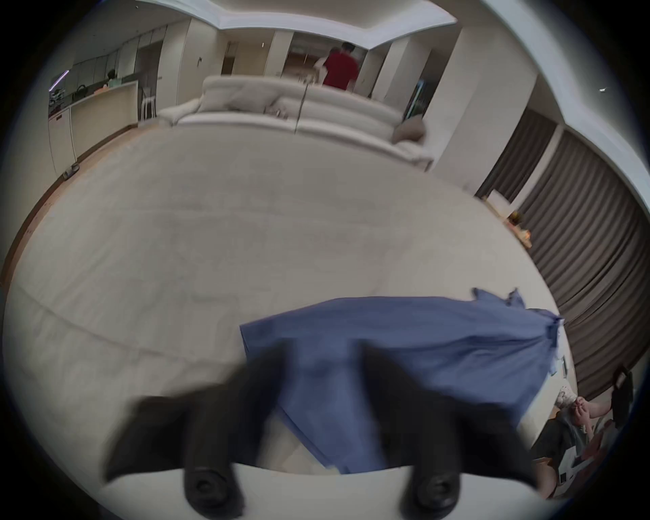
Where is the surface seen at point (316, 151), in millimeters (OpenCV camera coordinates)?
(-27, -339, 533)

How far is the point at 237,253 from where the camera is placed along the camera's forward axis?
8.65 inches

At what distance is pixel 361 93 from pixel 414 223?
18.299ft

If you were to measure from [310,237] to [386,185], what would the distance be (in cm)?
34.9

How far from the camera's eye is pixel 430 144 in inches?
61.27

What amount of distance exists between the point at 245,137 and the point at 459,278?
68.9 cm

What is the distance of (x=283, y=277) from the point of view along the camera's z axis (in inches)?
8.55

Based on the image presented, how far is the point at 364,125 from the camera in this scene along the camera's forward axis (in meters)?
1.722

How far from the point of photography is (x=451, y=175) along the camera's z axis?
5.310ft

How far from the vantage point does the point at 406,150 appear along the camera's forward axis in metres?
1.638

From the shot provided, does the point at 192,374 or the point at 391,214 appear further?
the point at 391,214

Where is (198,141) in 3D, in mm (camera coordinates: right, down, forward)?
(-376, -354, 414)

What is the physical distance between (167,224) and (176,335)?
167 mm

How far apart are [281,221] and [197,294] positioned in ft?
0.519

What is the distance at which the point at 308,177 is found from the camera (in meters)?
0.393

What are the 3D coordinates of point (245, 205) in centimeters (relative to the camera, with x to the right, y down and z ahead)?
(-12.6, -8.8, 27.9)

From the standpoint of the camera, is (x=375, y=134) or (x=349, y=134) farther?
(x=375, y=134)

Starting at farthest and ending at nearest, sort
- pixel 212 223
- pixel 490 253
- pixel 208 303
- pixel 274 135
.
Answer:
pixel 274 135, pixel 490 253, pixel 212 223, pixel 208 303

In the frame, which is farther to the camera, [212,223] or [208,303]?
[212,223]

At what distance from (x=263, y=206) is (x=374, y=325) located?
0.793 ft

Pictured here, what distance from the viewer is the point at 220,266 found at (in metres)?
0.202

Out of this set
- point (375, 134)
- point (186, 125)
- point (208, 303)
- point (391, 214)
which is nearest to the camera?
point (208, 303)

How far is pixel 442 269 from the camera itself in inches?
12.59
